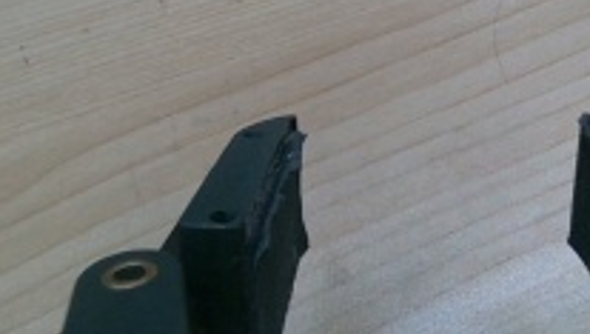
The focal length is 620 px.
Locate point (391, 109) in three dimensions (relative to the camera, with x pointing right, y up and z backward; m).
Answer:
(0.026, 0.015, -0.164)

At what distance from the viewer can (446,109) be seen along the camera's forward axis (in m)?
0.161

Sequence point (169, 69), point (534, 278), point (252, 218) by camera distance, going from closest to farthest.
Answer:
point (252, 218)
point (534, 278)
point (169, 69)

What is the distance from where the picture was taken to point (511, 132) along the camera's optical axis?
155 millimetres

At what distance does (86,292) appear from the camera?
0.071 metres

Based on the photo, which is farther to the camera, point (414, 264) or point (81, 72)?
point (81, 72)

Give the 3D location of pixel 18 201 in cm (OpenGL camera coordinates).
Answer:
(-7.0, -0.8, -16.9)

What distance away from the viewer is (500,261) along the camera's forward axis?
0.458ft

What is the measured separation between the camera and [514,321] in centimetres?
13.3

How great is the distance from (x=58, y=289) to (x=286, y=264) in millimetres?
84

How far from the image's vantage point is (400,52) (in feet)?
0.566

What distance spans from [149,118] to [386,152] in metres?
0.066

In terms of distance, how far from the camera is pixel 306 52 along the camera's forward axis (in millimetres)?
178

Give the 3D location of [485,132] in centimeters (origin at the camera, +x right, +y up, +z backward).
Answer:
(5.0, 0.9, -15.6)

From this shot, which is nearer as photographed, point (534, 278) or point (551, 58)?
point (534, 278)

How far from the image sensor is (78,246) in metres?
0.160

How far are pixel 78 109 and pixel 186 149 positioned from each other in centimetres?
3.5

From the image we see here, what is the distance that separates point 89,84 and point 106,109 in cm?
1.1

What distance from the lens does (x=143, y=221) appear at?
160 mm

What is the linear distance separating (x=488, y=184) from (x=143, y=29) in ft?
0.366

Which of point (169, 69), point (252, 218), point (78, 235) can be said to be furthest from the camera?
point (169, 69)

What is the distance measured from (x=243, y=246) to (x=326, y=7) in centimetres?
12.5

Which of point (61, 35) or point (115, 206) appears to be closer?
point (115, 206)
